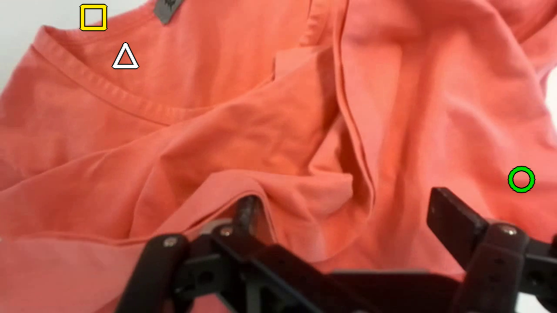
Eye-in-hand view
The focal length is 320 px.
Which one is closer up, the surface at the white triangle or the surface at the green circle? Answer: The surface at the green circle is nearer the lens.
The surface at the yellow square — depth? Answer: The surface at the yellow square sits about 21.5 cm away.
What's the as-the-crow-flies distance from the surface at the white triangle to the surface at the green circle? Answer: About 25.0 cm.
